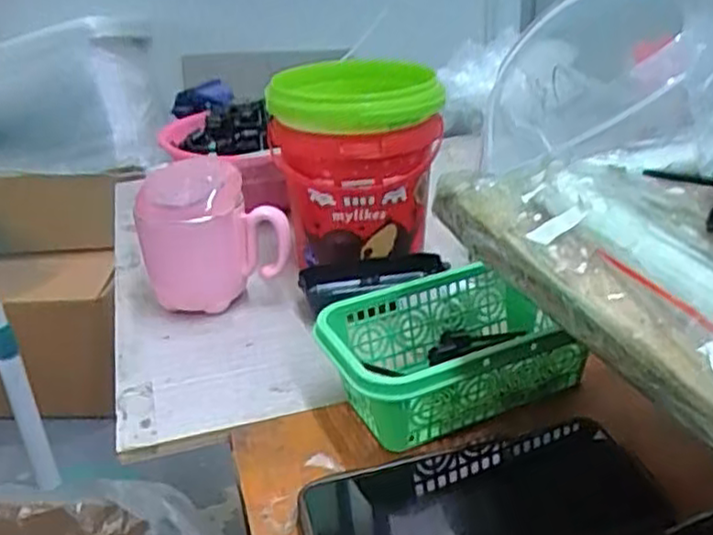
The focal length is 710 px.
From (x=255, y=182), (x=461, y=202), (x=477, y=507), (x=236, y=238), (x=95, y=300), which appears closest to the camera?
(x=461, y=202)

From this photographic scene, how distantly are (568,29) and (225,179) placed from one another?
0.300 meters

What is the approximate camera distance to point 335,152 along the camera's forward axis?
0.503m

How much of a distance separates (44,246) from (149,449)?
4.223ft

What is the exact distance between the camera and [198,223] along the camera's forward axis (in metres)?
0.497

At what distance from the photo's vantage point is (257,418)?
1.403 ft

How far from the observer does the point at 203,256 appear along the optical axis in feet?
1.698

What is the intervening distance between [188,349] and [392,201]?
0.183 meters

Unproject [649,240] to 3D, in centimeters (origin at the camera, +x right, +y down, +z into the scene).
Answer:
(10.9, -1.0, 26.5)

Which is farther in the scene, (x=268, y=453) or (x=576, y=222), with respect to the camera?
(x=268, y=453)

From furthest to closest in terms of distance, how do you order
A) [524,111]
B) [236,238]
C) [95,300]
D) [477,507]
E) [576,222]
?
1. [95,300]
2. [524,111]
3. [236,238]
4. [477,507]
5. [576,222]

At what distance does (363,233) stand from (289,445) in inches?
7.74

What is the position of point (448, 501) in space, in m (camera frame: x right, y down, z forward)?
(0.052, 0.132, 0.403)

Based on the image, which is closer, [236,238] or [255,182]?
[236,238]

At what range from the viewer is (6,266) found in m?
1.522

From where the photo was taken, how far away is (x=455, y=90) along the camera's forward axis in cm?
85.8

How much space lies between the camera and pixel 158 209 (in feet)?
1.617

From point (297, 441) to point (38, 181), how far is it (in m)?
1.206

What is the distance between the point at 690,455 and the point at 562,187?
0.565 feet

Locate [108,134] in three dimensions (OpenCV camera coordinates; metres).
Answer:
(-0.519, -0.279, 1.490)

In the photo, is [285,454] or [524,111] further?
[524,111]

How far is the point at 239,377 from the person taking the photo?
0.465 m

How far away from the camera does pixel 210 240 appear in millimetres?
507
